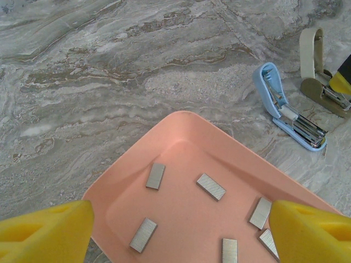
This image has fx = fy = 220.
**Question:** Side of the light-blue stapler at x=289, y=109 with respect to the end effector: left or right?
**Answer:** Right.

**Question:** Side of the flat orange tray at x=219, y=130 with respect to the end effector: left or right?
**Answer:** Right.

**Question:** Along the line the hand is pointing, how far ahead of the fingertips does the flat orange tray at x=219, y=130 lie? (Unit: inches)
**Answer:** Around 4.2 inches.

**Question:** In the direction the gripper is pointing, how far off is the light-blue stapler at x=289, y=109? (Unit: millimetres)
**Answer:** Around 158 millimetres.

